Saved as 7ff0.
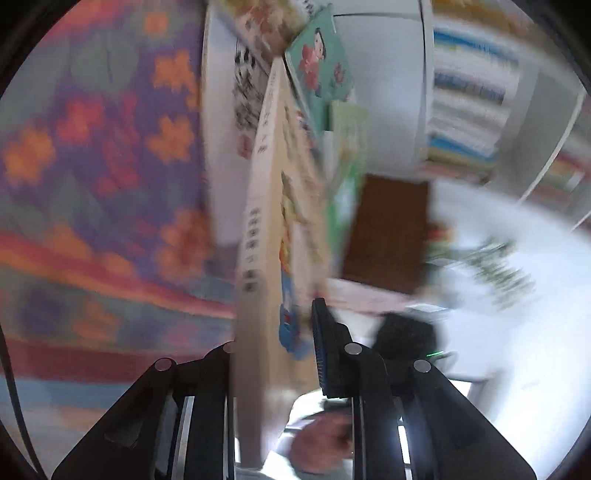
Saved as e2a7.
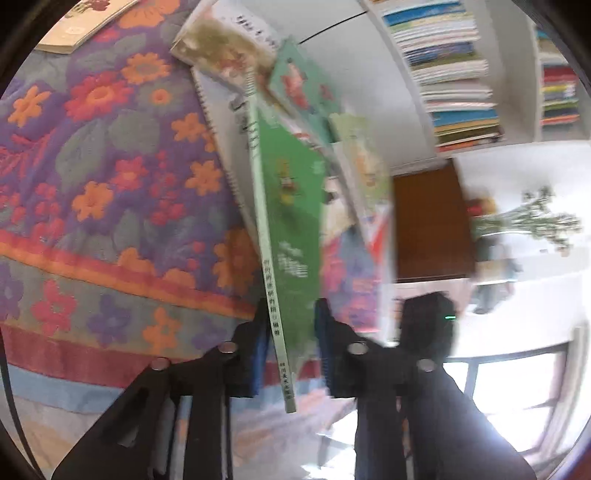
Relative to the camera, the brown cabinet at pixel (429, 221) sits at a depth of 0.543 m.
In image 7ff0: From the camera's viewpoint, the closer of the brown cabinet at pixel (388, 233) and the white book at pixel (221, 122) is the white book.
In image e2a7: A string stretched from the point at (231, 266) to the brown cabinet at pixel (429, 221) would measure 0.571 m.
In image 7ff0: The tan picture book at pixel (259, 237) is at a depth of 0.081 m.
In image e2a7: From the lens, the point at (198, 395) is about 0.056 m away.
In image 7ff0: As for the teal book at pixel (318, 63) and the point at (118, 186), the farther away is the teal book at pixel (318, 63).
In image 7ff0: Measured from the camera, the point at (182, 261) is 0.138 m away.
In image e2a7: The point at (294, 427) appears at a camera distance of 0.205 m.
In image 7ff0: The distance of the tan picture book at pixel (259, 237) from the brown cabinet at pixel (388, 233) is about 0.579 m.
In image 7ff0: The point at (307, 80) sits 0.190 m from the camera.
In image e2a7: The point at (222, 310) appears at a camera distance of 0.156 m.
